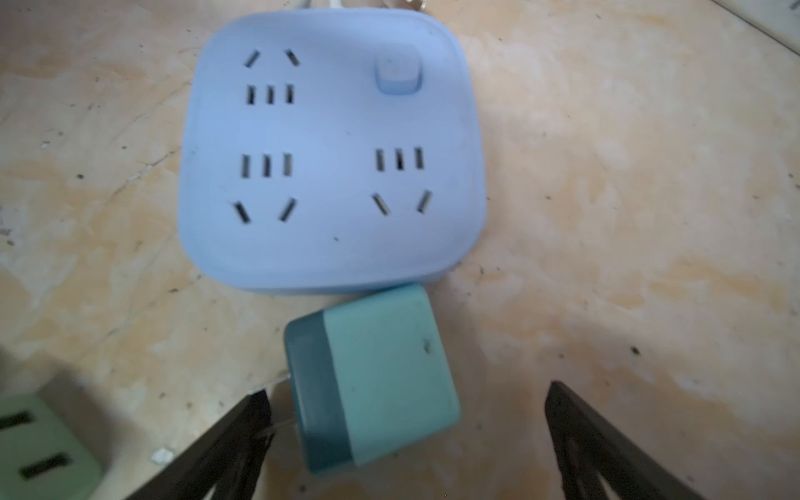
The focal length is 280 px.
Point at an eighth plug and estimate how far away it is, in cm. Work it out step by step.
Location: (380, 380)
Edges: (294, 402), (445, 356)
Size in pixels = √((445 - 294)² + (402 - 356)²) = 158 px
Real size ≈ 4.4 cm
Depth = focal length · real size / size in pixels = 280 · 4.4 / 158 = 7.8 cm
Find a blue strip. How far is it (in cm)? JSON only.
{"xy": [328, 151], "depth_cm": 9.2}
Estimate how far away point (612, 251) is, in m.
0.12
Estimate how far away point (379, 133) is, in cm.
9.5
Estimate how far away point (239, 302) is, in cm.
10.9
